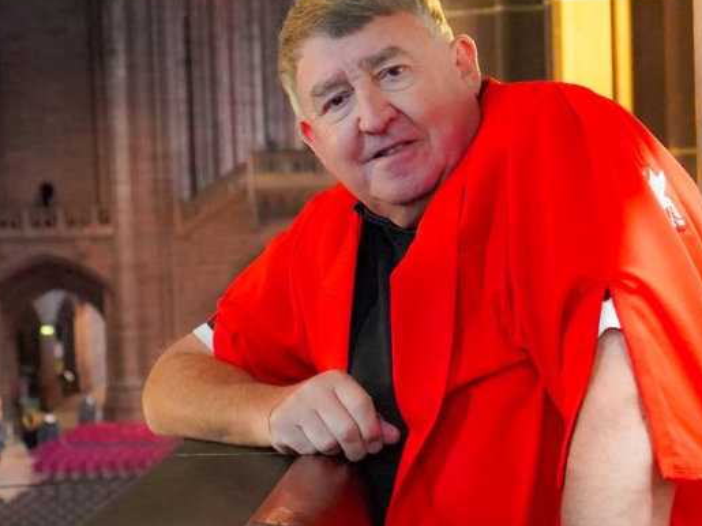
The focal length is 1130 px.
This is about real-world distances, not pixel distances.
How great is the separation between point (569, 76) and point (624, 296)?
1290mm

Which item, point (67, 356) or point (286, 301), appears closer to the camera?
point (286, 301)

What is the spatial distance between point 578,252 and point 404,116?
309 mm

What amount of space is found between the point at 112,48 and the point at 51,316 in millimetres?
4173

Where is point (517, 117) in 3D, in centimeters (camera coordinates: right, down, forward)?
(16, -14, 106)

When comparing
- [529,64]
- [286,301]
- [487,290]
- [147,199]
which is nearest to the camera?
[487,290]

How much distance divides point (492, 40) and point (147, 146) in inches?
532

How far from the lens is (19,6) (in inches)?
630

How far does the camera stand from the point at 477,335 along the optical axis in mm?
1047

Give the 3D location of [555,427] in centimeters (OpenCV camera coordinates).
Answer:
(19, 15, 102)

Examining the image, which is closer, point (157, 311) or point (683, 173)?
point (683, 173)

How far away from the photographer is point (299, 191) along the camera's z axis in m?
14.7

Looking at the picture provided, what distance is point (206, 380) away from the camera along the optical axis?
1.35 metres

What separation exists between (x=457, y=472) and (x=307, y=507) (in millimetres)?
168

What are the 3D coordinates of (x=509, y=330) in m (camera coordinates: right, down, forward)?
(0.14, 0.06, 1.02)

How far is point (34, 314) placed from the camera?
1645 cm

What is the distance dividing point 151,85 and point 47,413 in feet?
15.9

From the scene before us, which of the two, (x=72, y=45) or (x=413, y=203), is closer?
(x=413, y=203)

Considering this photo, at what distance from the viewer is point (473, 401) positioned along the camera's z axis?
41.4 inches

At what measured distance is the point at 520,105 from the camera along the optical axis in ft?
3.51

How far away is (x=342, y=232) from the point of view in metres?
1.33

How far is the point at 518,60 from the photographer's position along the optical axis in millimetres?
2344

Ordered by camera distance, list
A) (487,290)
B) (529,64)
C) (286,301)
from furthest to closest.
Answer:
(529,64) → (286,301) → (487,290)
